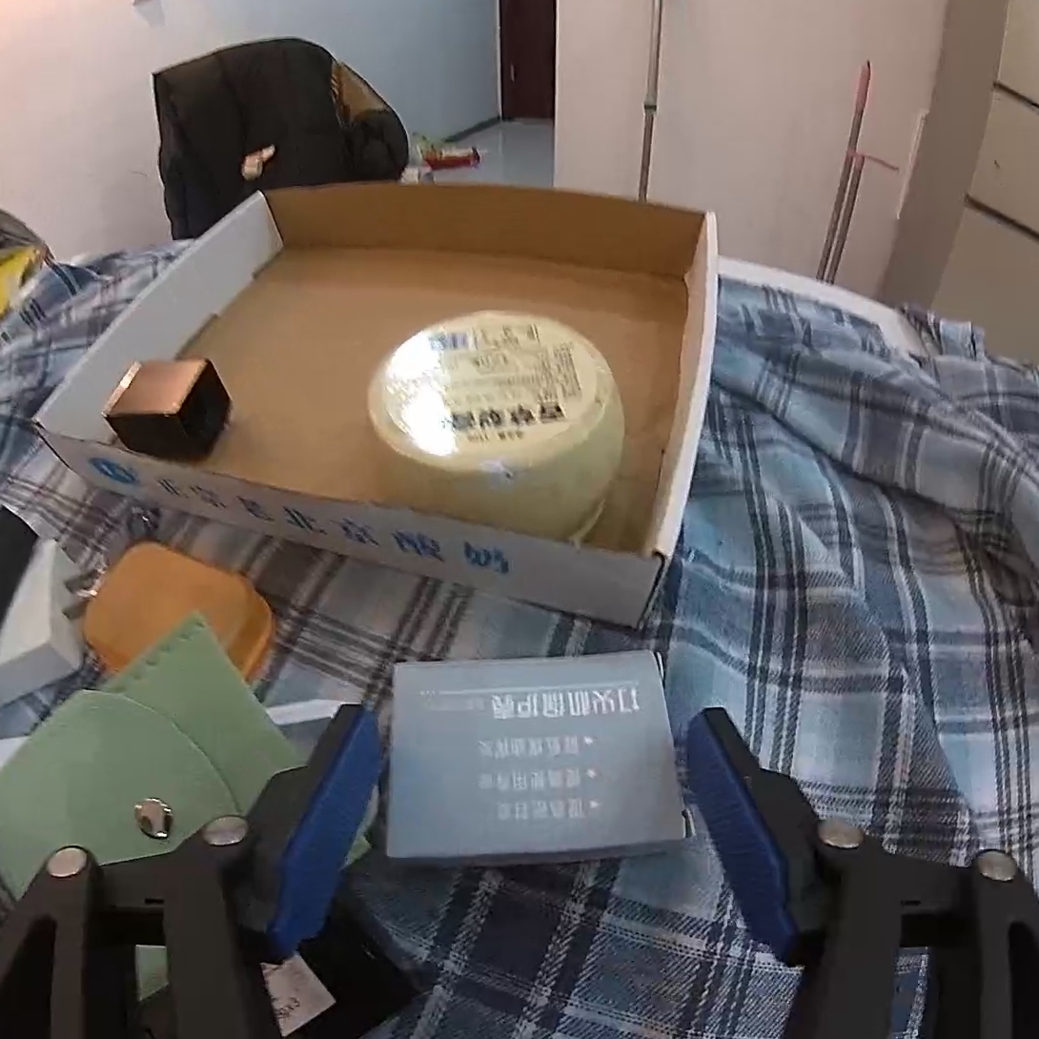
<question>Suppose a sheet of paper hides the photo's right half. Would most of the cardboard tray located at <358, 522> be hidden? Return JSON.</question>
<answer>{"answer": "no"}</answer>
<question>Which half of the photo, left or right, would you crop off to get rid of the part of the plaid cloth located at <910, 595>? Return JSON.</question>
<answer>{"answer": "right"}</answer>
